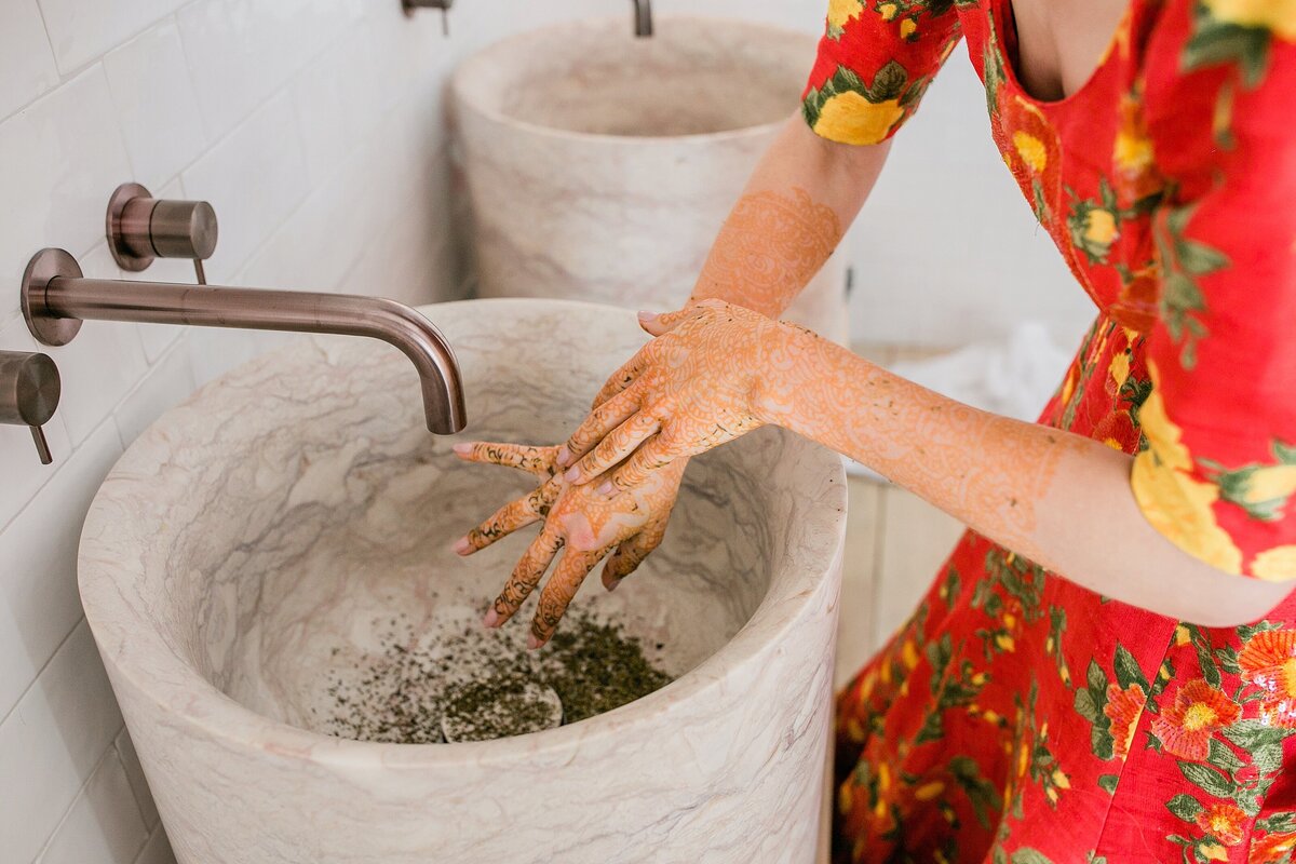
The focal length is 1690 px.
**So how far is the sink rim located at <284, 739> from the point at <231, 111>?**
approx. 20.8 inches

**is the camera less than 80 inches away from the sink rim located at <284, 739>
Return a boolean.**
true

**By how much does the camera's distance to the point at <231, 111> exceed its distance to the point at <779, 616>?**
approx. 10.5 inches

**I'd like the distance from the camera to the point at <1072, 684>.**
approx. 45.1 inches

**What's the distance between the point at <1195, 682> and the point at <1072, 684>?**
approx. 3.9 inches

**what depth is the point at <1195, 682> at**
approx. 41.9 inches

